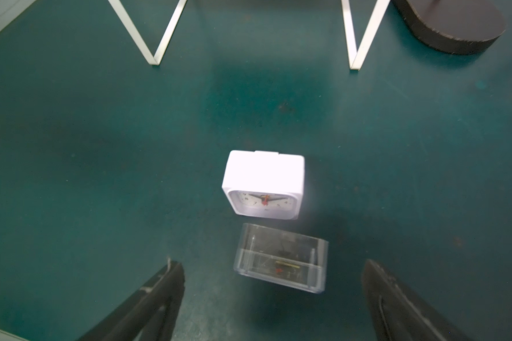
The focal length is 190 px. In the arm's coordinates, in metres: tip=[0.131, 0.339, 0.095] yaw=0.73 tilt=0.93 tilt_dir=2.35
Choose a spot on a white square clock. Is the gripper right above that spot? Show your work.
White square clock: pixel (262, 185)
Spot straight below the gripper: (278, 274)
Gap right in the picture ≈ -0.009 m
Gap up in the picture ≈ 0.055 m
Picture right, in the arm's axes = (cos(yaw), sin(yaw)) = (cos(0.73), sin(0.73)) = (0.745, 0.667)
Picture up, in the arm's axes = (-sin(yaw), cos(yaw)) = (-0.667, 0.745)
Move = gap right × picture right + gap up × picture up = -0.009 × (0.745, 0.667) + 0.055 × (-0.667, 0.745) = (-0.043, 0.035) m
Goal = tip + move = (0.131, 0.339) + (-0.043, 0.035) = (0.088, 0.374) m
Distance to move = √((-0.043)² + 0.035²) = 0.055 m
Lined up (within 0.02 m)? 0.055 ≥ 0.02, so no
